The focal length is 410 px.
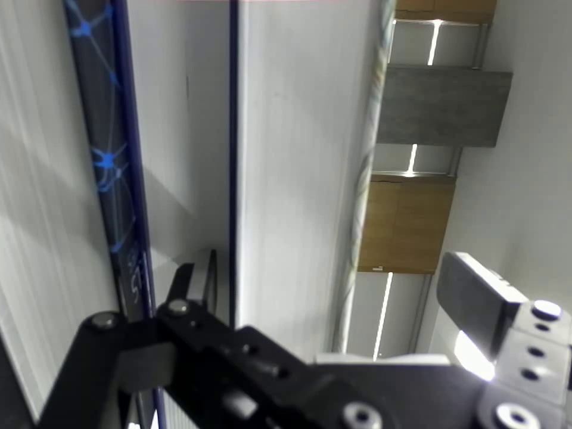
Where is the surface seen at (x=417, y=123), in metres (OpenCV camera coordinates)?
(1.068, -0.752, 3.474)

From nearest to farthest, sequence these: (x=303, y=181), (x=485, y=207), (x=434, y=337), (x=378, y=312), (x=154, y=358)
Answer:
(x=154, y=358)
(x=303, y=181)
(x=485, y=207)
(x=434, y=337)
(x=378, y=312)

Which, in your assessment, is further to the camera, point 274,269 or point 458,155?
point 458,155

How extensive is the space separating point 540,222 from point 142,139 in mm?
3230

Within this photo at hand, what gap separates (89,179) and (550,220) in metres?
3.178

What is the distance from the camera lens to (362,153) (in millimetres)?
115

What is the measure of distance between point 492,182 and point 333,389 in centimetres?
377.0

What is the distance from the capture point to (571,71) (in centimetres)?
270.3

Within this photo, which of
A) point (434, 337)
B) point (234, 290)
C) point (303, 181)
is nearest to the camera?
point (303, 181)

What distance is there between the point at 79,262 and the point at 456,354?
142.04 inches

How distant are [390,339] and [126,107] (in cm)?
524.1

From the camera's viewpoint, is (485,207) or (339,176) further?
(485,207)

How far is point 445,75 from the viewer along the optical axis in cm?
337.0

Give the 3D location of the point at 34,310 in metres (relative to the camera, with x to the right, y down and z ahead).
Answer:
(-0.090, 0.034, 0.138)

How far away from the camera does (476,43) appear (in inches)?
156.26

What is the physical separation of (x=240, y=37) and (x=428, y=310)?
491.6 centimetres

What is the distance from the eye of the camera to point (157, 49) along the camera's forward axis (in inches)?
4.48

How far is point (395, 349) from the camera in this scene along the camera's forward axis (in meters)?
5.034

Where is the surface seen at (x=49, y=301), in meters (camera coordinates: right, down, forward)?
(-0.083, 0.031, 0.136)

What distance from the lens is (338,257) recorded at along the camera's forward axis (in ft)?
0.425

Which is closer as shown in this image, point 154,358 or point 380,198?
point 154,358

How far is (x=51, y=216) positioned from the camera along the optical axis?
0.117m

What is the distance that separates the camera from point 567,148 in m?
2.681
